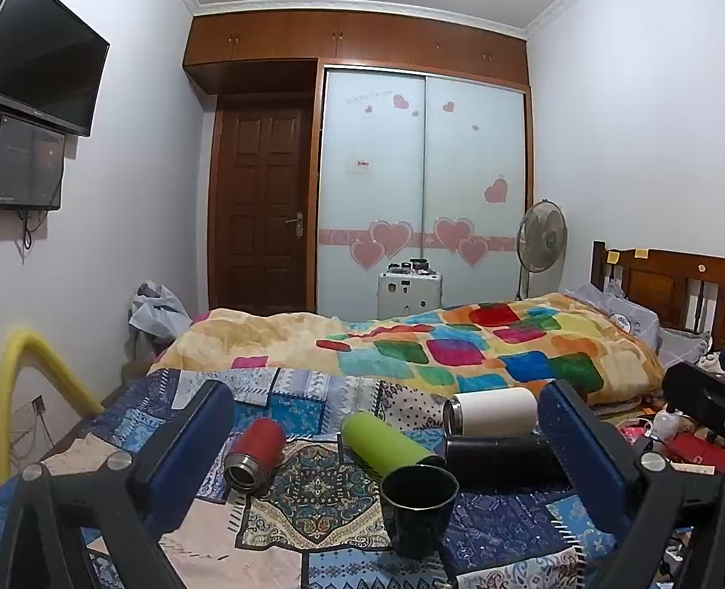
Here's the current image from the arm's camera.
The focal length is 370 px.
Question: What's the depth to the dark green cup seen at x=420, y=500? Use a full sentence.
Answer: The depth of the dark green cup seen at x=420, y=500 is 0.3 m.

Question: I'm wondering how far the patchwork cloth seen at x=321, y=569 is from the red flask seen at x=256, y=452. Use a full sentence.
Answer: In the real scene, the red flask seen at x=256, y=452 and the patchwork cloth seen at x=321, y=569 are separated by 0.2 m, point to point.

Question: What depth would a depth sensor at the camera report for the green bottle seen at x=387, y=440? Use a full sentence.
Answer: The camera depth at the green bottle seen at x=387, y=440 is 0.4 m.

